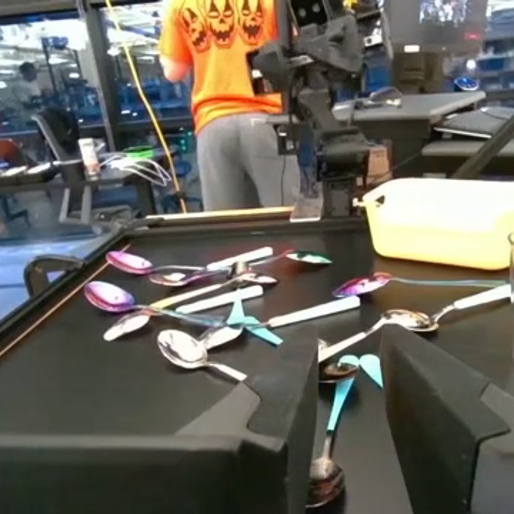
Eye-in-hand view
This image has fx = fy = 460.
**What is the current distance between the fingertips and the silver spoon near (183,350)? Measure in meters.**
Around 0.335 meters

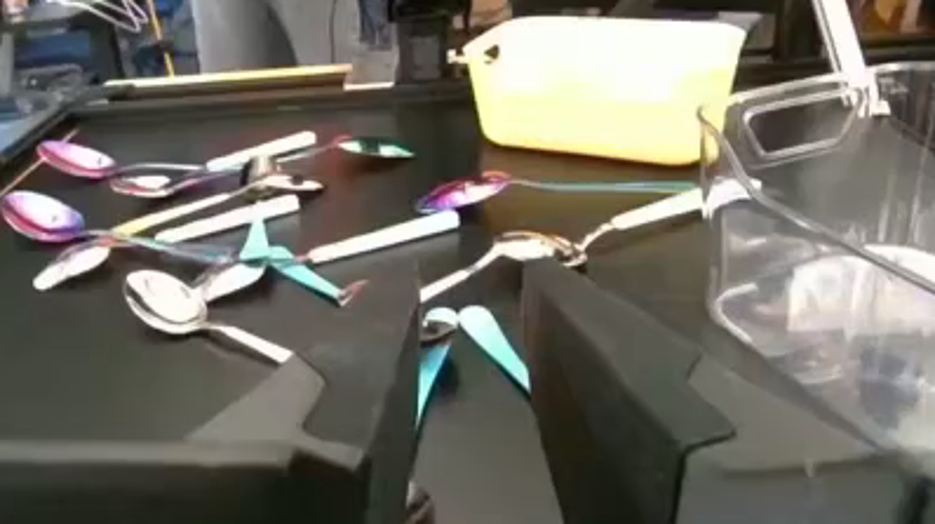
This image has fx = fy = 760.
**What is the current distance between the fingertips and the silver spoon near (167,304)? Measure in meters.**
Around 0.337 meters

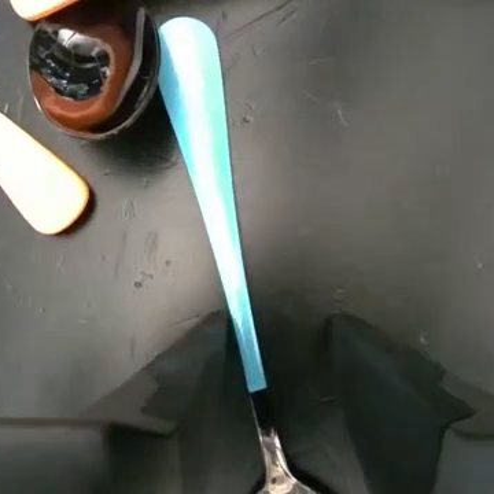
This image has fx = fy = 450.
**What is the current distance between the fingertips and the spoon near (191,70)? Measure in meters.**
Around 0.065 meters

